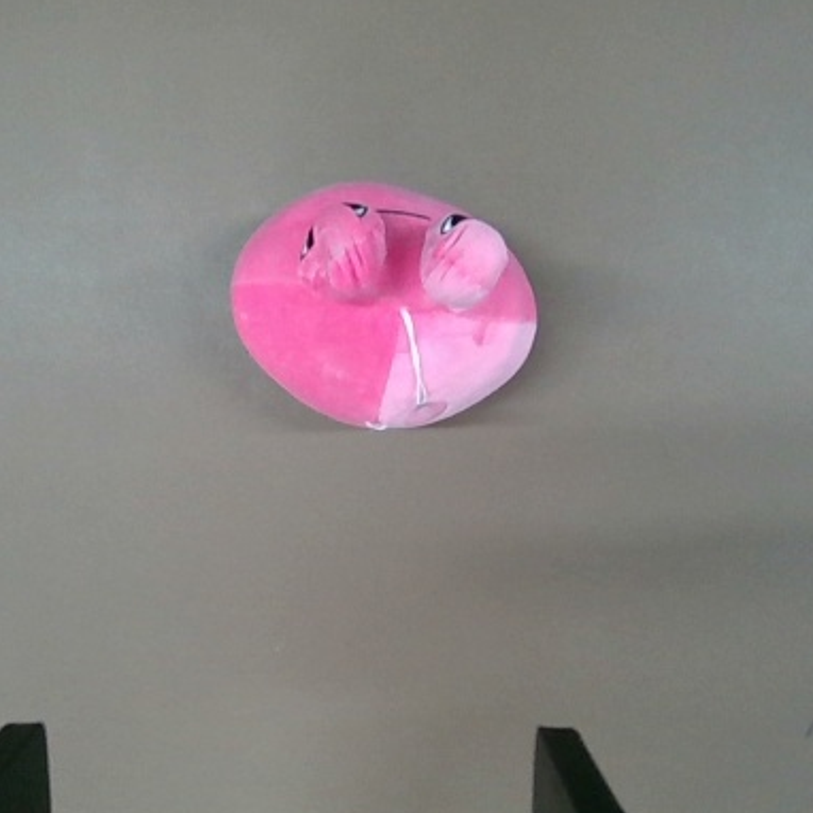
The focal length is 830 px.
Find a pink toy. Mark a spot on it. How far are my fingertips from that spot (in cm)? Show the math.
Where the fingertips would meet: at (291, 776), depth ≈ 16.4 cm
Pink toy: at (382, 301), depth ≈ 45.9 cm
Ahead = object depth - fingertip depth = 45.9 - 16.4 = 29.5 cm
Right of the fingertips ≈ 3.2 cm
Down from the fingertips ≈ -15.3 cm
Distance = sqrt(ahead^2 + right^2 + down^2) = sqrt(29.5^2 + 3.2^2 + (-15.3)^2) = 33.4 cm
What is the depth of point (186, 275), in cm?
59.5
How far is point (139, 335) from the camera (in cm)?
60.4
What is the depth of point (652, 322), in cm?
58.2
